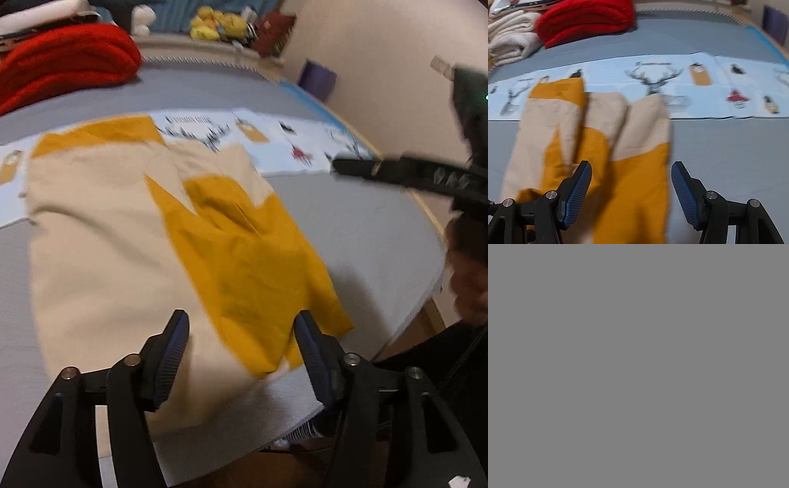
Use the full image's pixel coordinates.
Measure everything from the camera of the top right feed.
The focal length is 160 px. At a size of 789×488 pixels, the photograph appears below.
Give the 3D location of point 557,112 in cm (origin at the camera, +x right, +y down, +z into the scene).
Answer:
(-15.5, -1.8, 28.0)

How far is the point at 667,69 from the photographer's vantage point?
51.3 cm

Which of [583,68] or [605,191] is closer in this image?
[605,191]

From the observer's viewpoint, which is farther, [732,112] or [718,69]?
[718,69]

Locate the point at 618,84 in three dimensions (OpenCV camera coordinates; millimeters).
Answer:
(-63, -116, 487)

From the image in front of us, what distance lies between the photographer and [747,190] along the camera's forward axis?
25.1 cm

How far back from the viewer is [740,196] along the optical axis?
0.25 metres

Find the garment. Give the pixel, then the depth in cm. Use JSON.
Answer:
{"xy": [630, 192], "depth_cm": 24.9}

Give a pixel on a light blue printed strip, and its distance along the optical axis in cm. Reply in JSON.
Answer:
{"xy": [707, 83], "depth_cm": 45.5}

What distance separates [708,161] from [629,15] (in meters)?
0.76

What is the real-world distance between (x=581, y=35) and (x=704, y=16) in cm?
88.3

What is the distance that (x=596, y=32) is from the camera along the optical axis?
0.75m

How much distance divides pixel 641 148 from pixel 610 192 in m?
0.10

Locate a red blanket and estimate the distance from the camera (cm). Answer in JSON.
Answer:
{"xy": [588, 14], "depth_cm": 65.5}

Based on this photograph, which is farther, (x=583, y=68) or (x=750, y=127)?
(x=583, y=68)

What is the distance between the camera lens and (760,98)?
40.0 centimetres

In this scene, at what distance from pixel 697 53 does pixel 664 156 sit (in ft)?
1.58

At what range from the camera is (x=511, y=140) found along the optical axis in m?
0.39

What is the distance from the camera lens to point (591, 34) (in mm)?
773

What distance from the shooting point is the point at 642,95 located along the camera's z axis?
1.466 ft
